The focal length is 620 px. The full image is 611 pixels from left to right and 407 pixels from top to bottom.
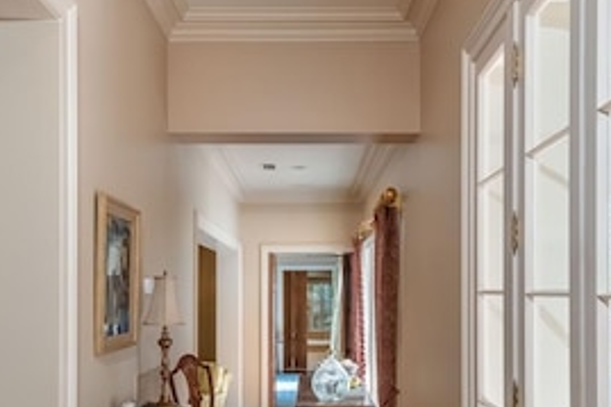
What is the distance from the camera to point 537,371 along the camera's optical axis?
1915mm

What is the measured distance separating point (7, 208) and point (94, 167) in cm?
44

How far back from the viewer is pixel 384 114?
3941mm

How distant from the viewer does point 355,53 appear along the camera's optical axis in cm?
400

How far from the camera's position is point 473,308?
2670 mm

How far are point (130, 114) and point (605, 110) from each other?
2.29 m

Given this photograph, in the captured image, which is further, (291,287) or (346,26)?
(291,287)

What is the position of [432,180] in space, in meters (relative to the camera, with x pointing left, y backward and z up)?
(-0.72, -3.59, 0.11)

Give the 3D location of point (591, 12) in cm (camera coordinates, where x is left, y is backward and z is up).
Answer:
(-71, -163, 46)

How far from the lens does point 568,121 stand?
175 cm

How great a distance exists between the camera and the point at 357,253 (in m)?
7.35

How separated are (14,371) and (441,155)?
2306 millimetres

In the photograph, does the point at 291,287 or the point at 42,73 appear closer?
the point at 42,73

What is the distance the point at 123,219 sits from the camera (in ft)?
9.74

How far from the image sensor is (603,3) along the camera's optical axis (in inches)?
62.7

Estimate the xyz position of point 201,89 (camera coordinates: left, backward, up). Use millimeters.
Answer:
(648, -3974, 677)

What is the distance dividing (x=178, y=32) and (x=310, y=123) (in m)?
0.98

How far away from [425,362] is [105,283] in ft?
6.29

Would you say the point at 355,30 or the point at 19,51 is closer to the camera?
the point at 19,51

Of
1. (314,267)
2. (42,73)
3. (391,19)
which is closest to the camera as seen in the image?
(42,73)

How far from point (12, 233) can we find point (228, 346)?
5649 mm

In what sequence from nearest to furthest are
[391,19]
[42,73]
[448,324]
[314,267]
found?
[42,73] → [448,324] → [391,19] → [314,267]

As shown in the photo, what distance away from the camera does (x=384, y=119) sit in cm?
394
